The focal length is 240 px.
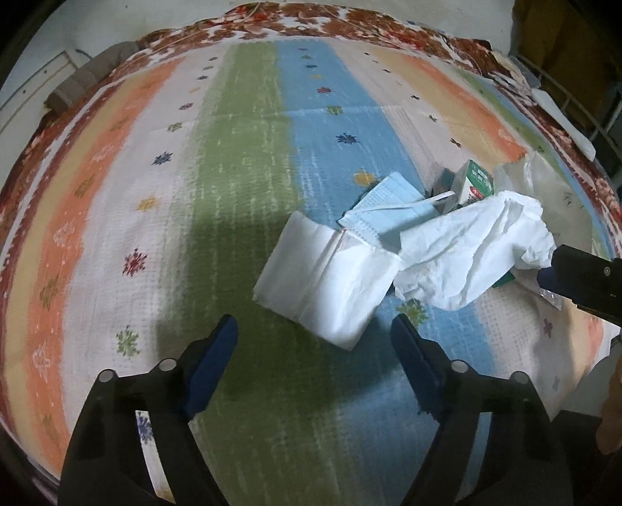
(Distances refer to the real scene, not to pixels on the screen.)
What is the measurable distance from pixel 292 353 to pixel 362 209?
105mm

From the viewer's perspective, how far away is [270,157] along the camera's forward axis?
198 millimetres

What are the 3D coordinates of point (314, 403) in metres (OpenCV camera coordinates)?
(0.000, 0.082, 0.116)

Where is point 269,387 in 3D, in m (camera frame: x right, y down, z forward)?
(-0.026, 0.073, 0.119)

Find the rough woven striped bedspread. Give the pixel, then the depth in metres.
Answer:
[241,218], 0.166 metres

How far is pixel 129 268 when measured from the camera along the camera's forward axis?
14.0cm

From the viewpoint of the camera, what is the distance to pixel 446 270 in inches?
4.72

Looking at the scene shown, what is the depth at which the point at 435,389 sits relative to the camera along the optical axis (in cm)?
6.2

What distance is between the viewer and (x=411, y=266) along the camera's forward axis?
0.131 metres

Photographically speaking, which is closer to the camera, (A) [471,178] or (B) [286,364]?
(B) [286,364]

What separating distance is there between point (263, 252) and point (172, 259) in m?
0.067

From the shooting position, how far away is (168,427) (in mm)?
42

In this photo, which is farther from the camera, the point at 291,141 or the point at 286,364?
the point at 291,141

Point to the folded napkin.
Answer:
[331,280]

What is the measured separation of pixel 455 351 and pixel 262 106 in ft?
1.014

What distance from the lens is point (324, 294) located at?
0.131 m

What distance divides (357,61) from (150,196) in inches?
17.19

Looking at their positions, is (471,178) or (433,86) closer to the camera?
(471,178)

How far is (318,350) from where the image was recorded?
0.131 metres
